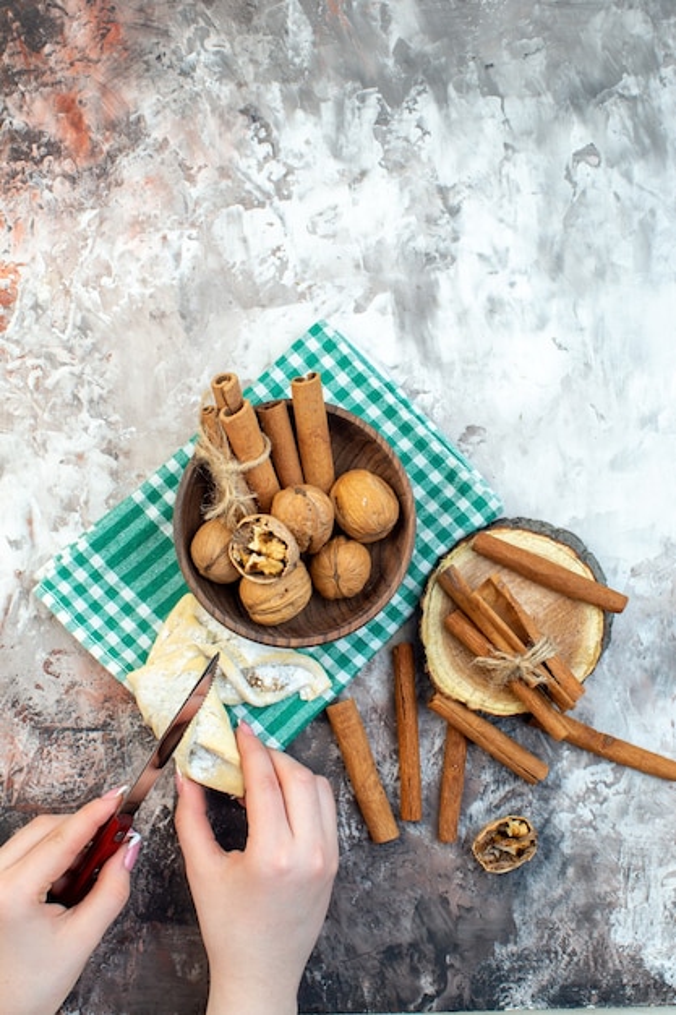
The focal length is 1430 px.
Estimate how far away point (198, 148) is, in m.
0.969
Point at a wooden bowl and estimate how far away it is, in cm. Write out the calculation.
Position in the image: (316, 612)
Edge pixels: (203, 605), (410, 488)
Span in the image = sqrt((410 - 203)**2 + (605 - 488)**2) = 238 px
Actual span ~ 14.4 cm
Depth = focal length * actual span / span in the image = 1430 * 14.4 / 238 = 86.5 cm
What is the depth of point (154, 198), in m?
0.966
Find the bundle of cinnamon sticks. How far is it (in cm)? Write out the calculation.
Position in the image: (265, 441)
Edge pixels: (198, 449), (329, 435)
Span in the image = sqrt((329 - 198)**2 + (449 - 435)**2) = 132 px
Actual span ~ 7.7 cm
Depth = focal length * actual span / span in the image = 1430 * 7.7 / 132 = 83.4 cm
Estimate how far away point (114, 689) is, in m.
0.946
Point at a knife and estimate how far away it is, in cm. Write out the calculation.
Position in the image: (128, 803)
Edge pixels: (64, 903), (216, 654)
Span in the image = sqrt((216 - 64)**2 + (903 - 654)**2) = 292 px
Actual span ~ 17.6 cm
Depth = focal length * actual span / span in the image = 1430 * 17.6 / 292 = 86.2 cm
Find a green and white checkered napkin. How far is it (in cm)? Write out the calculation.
Position in the image: (153, 579)
Edge pixels: (68, 628), (451, 446)
Span in the image = sqrt((451 - 68)**2 + (628 - 446)**2) = 424 px
Actual span ~ 27.5 cm
Depth = focal length * actual span / span in the image = 1430 * 27.5 / 424 = 92.7 cm
